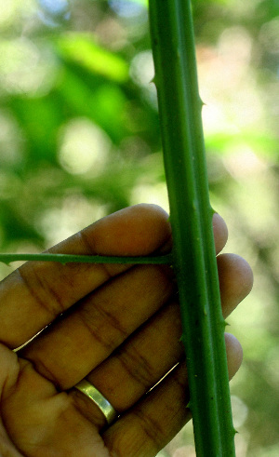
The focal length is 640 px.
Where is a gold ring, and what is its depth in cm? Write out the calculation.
Pixel: (97, 399)
Edges: (80, 381), (114, 418)
Span in pixels = √((114 - 80)² + (418 - 381)²) = 50 px
Physical span ≈ 2.0 cm
Distance from the camera = focal length × physical span / span in pixels = 640 × 2.0 / 50 = 25.6 cm
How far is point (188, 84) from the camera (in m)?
0.20
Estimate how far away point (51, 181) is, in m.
0.32
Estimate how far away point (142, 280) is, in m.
0.24
